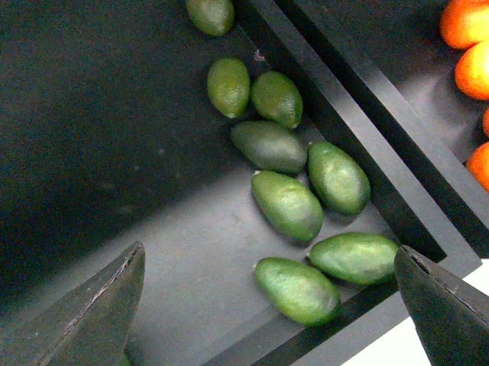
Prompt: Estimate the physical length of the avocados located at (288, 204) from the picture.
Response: ~3.8 inches

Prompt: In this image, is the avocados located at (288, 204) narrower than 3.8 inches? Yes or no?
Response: yes

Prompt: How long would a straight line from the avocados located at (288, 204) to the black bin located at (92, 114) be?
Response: ~11.6 inches

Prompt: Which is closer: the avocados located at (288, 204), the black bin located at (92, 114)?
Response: the avocados

